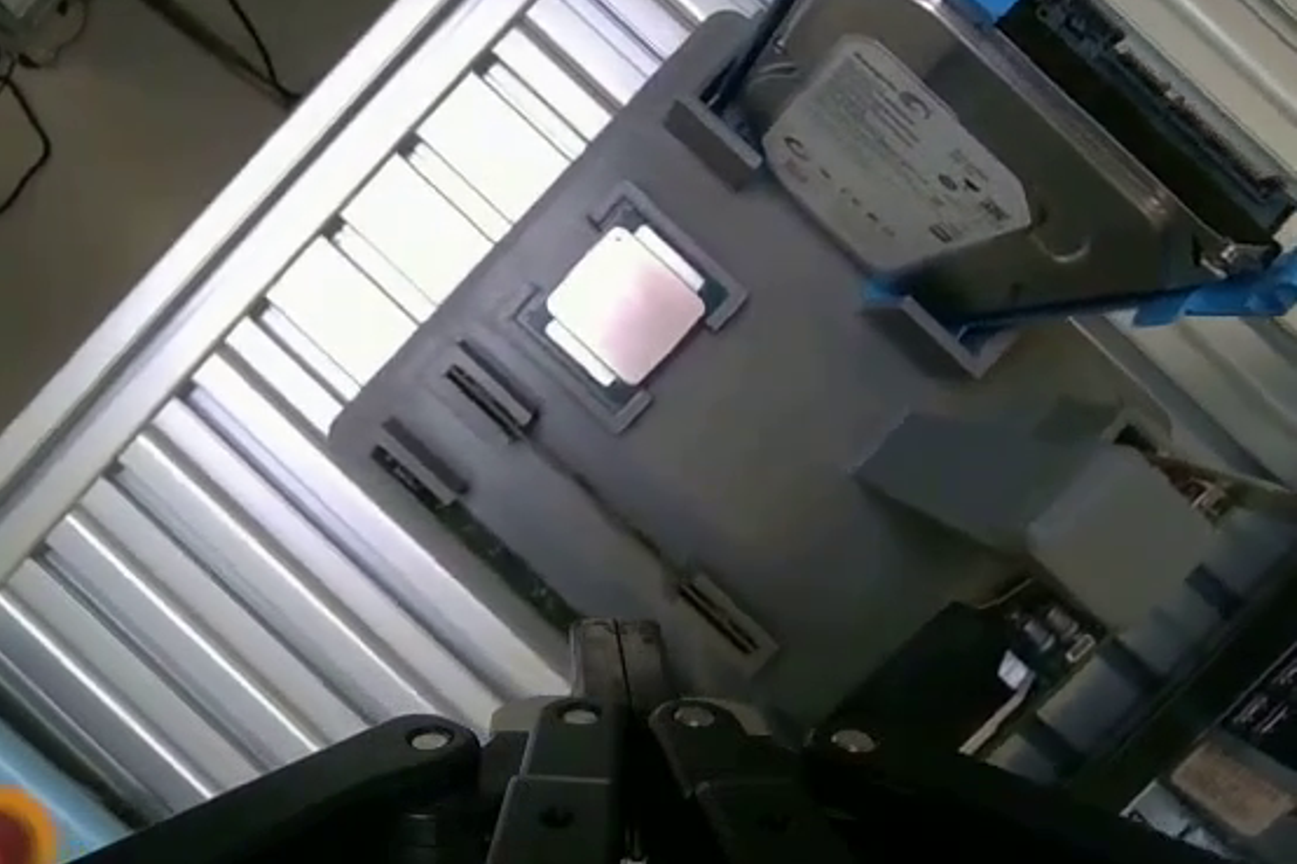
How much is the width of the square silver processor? 0.044m
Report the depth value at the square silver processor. 0.305m
